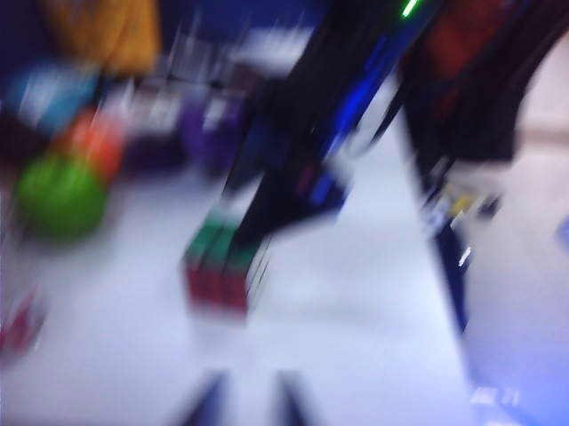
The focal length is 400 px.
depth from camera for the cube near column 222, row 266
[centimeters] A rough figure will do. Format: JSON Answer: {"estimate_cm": 32}
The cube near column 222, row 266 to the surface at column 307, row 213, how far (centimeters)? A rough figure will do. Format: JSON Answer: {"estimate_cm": 10}
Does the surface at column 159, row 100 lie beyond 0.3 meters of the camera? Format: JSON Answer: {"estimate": true}
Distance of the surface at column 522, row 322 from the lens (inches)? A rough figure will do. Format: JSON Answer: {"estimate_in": 53}
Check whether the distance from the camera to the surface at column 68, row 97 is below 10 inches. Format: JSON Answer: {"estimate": false}
